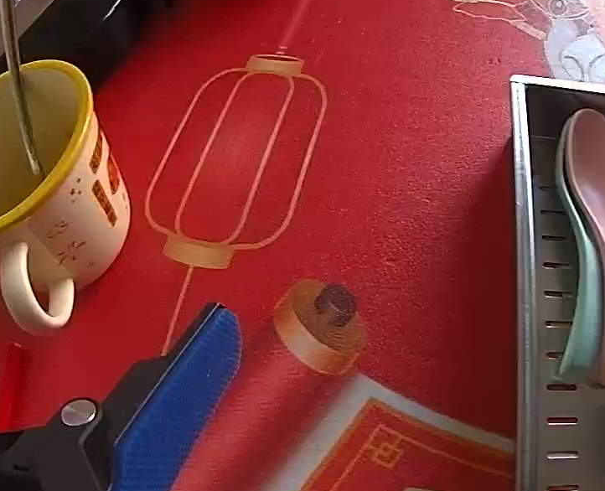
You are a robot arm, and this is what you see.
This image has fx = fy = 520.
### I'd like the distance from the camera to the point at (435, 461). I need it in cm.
Measured from the camera, the point at (435, 461) is 20.3 cm away.

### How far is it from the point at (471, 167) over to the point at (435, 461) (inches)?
The vector from the point at (471, 167) to the point at (435, 461) has a length of 6.3 in.

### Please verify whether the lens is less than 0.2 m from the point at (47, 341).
no

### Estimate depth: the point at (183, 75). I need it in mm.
Looking through the camera, the point at (183, 75) is about 337 mm away.

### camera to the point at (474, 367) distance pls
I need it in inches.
The distance from the camera to the point at (474, 367) is 8.7 in.

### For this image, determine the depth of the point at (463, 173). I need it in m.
The estimated depth of the point at (463, 173) from the camera is 0.270 m.

